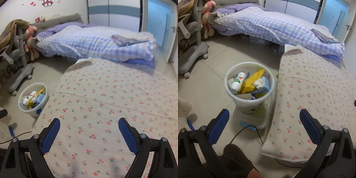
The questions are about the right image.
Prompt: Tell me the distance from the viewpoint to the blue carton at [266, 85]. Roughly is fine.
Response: 30 centimetres

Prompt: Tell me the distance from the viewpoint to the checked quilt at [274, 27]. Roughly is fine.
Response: 56 centimetres

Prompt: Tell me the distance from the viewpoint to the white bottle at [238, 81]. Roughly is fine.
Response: 30 centimetres

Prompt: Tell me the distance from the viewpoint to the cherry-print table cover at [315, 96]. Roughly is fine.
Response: 28 centimetres

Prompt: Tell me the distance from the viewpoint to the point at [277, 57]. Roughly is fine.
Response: 92 centimetres

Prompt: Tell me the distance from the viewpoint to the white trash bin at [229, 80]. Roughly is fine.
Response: 30 centimetres

